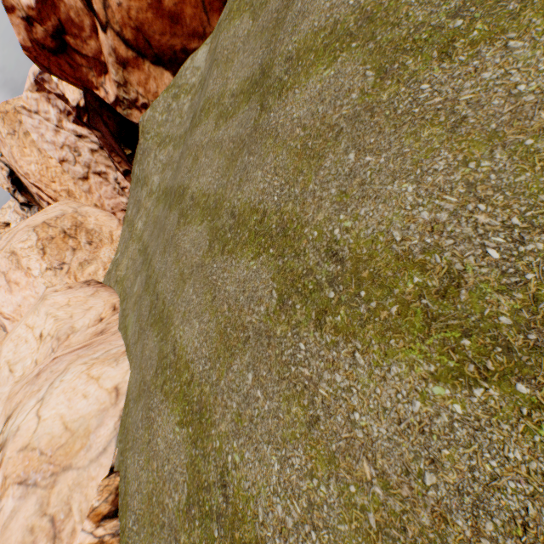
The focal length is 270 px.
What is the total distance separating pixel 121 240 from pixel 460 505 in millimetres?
23802

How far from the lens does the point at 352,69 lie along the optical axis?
3.76m

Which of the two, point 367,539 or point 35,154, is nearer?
point 367,539

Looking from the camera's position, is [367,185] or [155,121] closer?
[367,185]

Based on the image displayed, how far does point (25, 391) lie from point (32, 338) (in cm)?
553

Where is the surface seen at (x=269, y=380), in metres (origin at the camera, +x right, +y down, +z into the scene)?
(-0.03, 1.31, 3.29)

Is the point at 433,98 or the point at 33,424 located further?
the point at 33,424

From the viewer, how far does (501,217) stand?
2.08m

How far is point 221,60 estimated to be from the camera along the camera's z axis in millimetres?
9148

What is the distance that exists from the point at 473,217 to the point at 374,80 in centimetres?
235

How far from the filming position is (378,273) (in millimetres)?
2631

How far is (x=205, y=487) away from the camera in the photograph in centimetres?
360

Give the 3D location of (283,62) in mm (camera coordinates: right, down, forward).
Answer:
(230, -4195, 5445)

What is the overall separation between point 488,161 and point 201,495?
16.1 feet

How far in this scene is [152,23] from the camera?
15.8 meters

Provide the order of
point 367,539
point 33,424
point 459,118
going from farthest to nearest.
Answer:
point 33,424 → point 459,118 → point 367,539

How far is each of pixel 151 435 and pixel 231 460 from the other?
2813 millimetres

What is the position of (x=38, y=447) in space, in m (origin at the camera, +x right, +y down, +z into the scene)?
(-7.15, 5.38, 8.34)

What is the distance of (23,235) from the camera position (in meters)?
22.8

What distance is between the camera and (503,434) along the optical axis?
5.76ft

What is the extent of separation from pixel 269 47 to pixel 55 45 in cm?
2367

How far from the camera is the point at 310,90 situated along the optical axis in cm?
439

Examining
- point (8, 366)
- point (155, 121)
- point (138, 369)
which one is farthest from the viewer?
point (155, 121)
